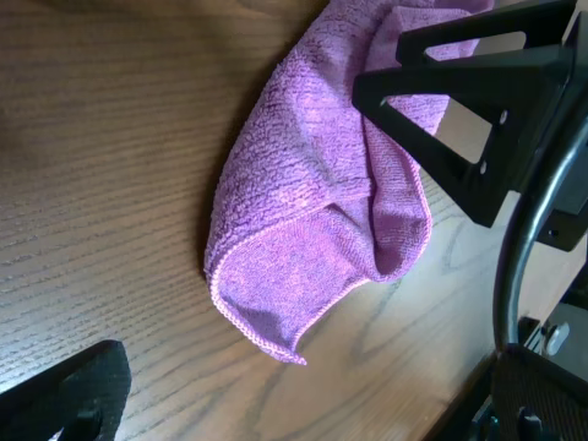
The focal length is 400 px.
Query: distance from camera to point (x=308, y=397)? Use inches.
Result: It's 10.1 in away.
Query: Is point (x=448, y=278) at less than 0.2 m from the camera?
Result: no
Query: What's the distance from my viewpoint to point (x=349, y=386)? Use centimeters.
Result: Somewhere near 28.7 cm.
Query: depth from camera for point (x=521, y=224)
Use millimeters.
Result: 119 mm, roughly.
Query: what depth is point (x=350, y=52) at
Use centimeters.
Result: Somewhere near 22.8 cm.
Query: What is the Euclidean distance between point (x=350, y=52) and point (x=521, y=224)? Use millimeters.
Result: Approximately 151 mm.
